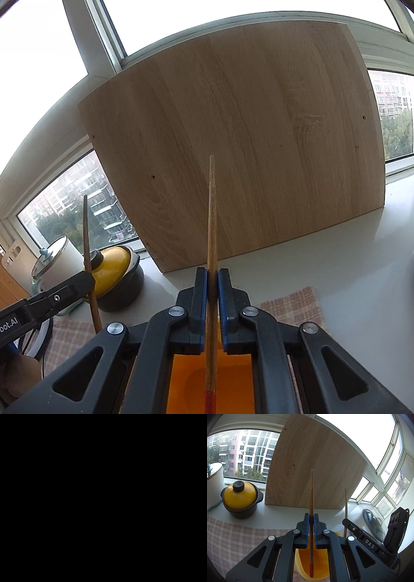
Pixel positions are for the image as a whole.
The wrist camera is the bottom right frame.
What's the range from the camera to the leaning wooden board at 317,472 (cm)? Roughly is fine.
Somewhere near 33 cm.
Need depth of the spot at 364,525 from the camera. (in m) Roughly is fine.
Depth: 0.33 m.
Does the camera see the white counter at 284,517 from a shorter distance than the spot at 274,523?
no
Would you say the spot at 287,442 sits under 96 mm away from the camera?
no
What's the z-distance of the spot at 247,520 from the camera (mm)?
It's 227 mm away.
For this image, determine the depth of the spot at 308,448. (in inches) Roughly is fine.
About 10 in.
